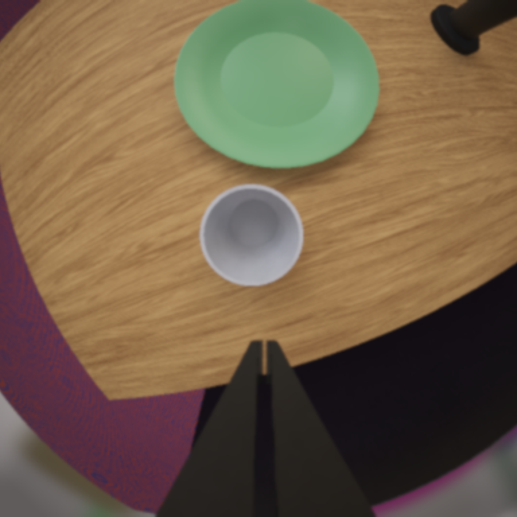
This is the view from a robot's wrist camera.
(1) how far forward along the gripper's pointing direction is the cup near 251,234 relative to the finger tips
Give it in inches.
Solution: Looks like 7.1 in.
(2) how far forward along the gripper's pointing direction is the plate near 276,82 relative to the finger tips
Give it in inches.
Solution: Looks like 7.1 in.
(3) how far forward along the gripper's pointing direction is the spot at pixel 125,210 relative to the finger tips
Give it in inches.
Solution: Looks like 7.2 in.
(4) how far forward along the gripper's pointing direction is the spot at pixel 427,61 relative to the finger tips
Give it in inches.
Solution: Looks like 7.3 in.
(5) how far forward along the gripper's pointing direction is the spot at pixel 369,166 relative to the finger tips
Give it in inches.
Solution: Looks like 7.3 in.
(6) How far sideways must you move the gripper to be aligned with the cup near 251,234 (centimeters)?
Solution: 1.4 cm to the left to line up with the cup near 251,234.
